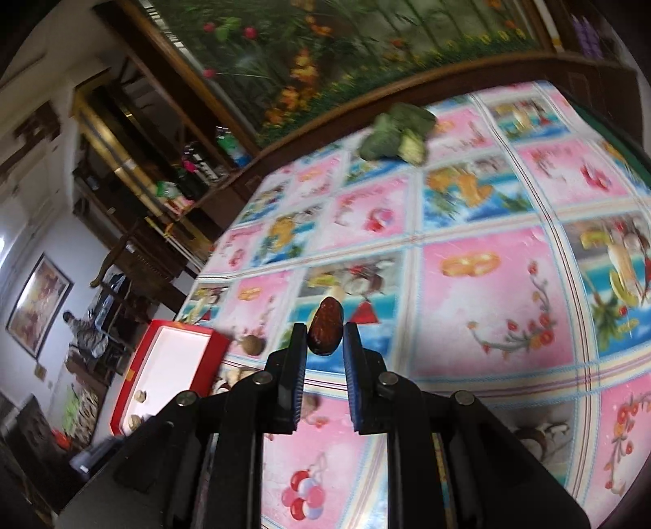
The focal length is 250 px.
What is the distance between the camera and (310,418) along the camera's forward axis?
0.178 meters

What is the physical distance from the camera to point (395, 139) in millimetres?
320

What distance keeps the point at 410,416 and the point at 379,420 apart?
11 millimetres

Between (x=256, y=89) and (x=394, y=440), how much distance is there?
1537 mm

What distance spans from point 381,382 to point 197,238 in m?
2.377

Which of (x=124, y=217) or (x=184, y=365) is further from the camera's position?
(x=124, y=217)

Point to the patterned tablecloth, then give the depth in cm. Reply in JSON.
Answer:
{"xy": [488, 292], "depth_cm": 16.1}

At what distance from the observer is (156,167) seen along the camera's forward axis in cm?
171.0

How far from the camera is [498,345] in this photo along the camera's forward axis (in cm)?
13.4

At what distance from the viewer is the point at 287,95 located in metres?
1.081

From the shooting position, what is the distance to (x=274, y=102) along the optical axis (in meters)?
1.152

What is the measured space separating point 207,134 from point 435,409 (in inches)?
69.39

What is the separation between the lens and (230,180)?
141.5 centimetres

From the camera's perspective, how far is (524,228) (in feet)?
0.557

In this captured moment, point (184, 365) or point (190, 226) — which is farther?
point (190, 226)

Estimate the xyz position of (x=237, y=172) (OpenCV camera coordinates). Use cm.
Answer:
(-53.9, -60.3, 142.9)

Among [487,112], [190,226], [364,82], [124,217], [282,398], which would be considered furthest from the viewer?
[124,217]

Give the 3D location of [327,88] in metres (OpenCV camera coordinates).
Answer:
(0.023, -0.912, 1.038)
